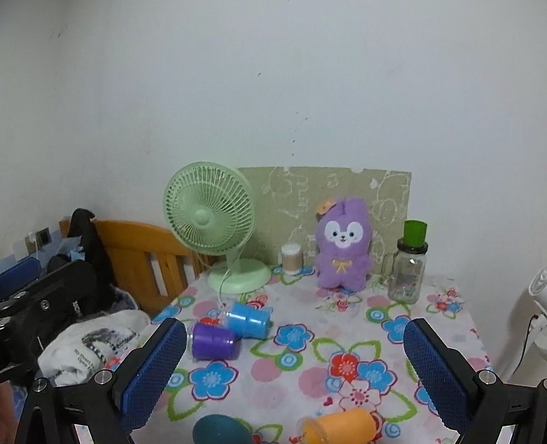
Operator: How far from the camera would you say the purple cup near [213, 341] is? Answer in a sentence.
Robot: Measured from the camera, the purple cup near [213, 341] is 40 cm away.
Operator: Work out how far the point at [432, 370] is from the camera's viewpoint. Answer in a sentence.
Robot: The picture puts the point at [432, 370] at a depth of 7 cm.
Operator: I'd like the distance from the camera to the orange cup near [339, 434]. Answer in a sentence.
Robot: The depth at the orange cup near [339, 434] is 21 cm.
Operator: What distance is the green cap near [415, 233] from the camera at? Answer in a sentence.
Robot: Looking through the camera, the green cap near [415, 233] is about 49 cm away.
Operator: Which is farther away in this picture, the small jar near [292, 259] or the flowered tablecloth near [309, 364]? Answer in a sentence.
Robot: Seen from the camera, of the small jar near [292, 259] and the flowered tablecloth near [309, 364] the further one is the small jar.
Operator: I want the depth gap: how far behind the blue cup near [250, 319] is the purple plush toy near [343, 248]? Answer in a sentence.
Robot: Along the optical axis, the purple plush toy near [343, 248] lies beyond the blue cup near [250, 319] by 14 cm.
